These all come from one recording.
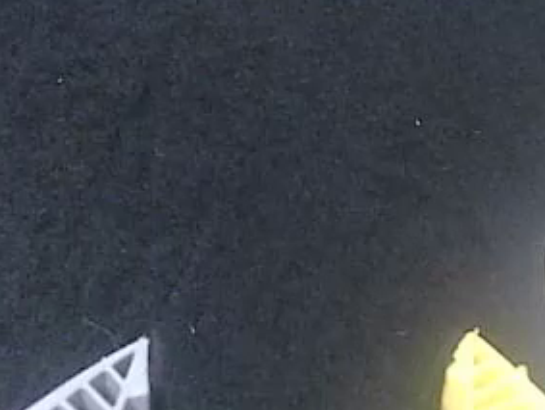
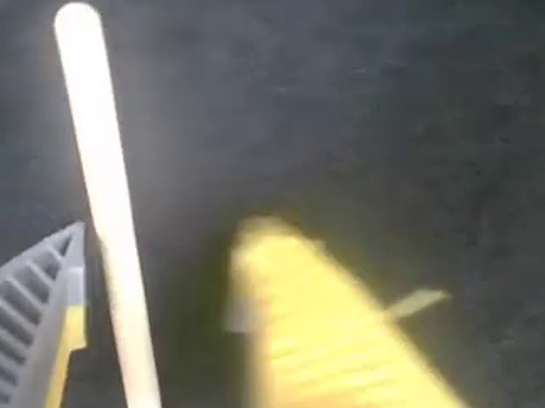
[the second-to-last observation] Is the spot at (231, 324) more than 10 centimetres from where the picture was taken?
Yes
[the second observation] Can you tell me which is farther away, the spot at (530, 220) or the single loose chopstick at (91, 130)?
The farther one is the spot at (530, 220).
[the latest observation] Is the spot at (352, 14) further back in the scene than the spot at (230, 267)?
No
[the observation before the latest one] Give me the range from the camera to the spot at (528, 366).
21.7 centimetres or so.
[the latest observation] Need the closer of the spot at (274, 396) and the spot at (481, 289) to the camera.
The spot at (274, 396) is closer to the camera.
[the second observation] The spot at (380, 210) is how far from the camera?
It's about 13.6 centimetres away.
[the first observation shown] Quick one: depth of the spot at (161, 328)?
20.3 centimetres.
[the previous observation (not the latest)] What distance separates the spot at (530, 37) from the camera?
28.8 centimetres or so.
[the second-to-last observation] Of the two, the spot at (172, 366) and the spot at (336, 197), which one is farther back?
That would be the spot at (336, 197).
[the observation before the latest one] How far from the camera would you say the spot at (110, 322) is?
The depth is 20.1 centimetres.
